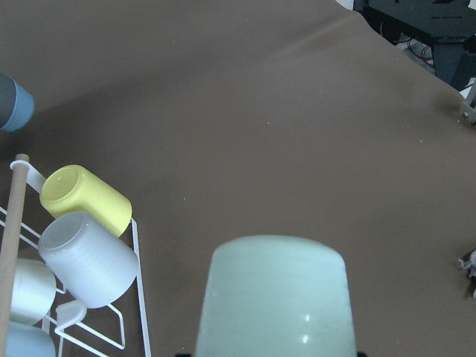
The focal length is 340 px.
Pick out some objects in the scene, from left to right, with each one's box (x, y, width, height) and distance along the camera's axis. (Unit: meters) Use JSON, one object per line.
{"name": "light blue cup", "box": [0, 74, 35, 58], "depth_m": 0.512}
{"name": "white cup", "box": [6, 321, 50, 36], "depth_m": 0.339}
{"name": "white cup", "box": [10, 259, 46, 66], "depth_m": 0.385}
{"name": "white wire dish rack", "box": [10, 160, 141, 197], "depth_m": 0.277}
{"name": "white cup", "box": [39, 211, 99, 97], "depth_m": 0.335}
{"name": "yellow cup", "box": [40, 165, 92, 72], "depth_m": 0.361}

